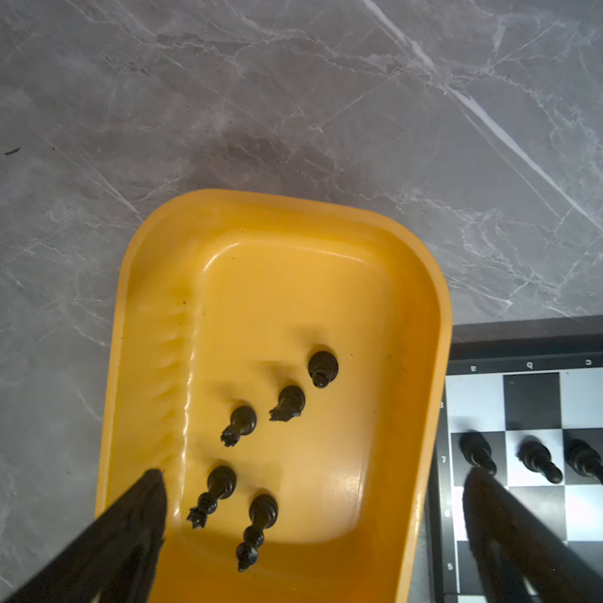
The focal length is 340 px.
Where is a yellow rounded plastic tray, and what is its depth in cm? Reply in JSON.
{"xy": [159, 339], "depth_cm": 20.0}
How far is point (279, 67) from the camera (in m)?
0.222
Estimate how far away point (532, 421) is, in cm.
19.9
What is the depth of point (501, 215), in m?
0.211
